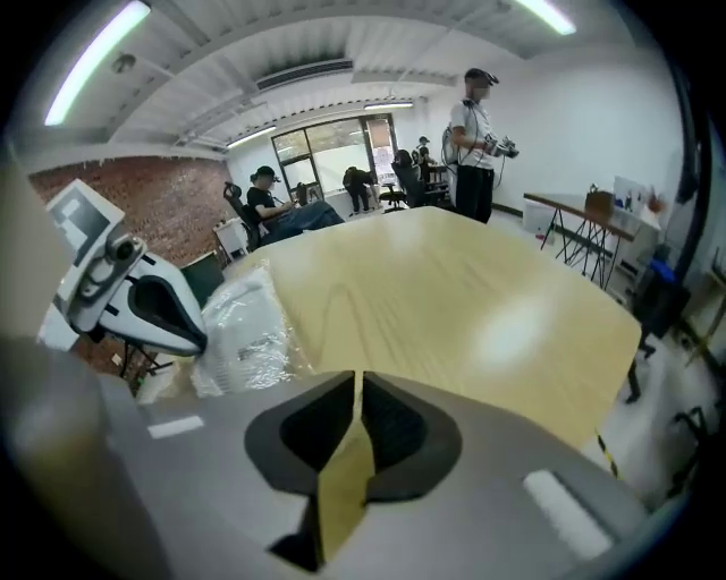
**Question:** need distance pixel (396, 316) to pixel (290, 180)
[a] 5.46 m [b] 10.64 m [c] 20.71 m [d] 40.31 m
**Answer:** [a] 5.46 m

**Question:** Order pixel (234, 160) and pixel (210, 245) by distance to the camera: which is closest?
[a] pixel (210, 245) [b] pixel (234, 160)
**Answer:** [a] pixel (210, 245)

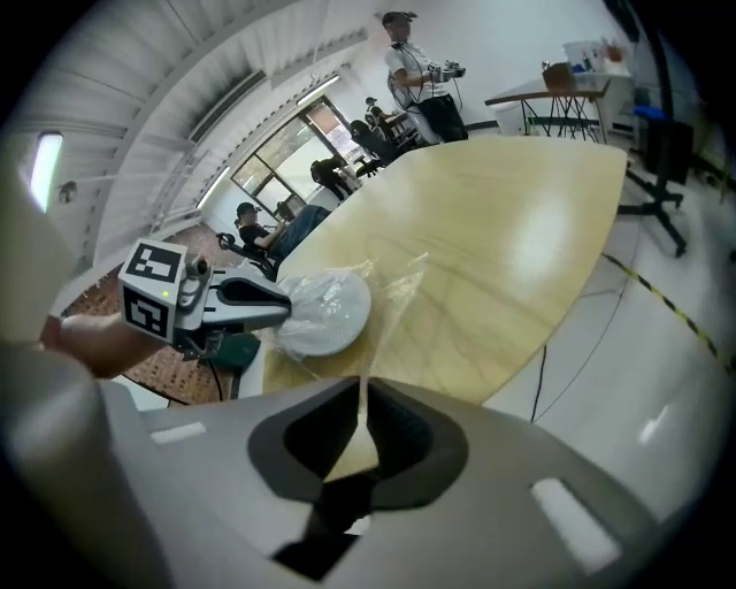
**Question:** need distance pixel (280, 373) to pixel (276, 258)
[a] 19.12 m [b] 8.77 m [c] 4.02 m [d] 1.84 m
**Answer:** [d] 1.84 m

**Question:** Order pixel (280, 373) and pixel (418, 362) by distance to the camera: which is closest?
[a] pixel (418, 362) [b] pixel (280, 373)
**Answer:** [a] pixel (418, 362)

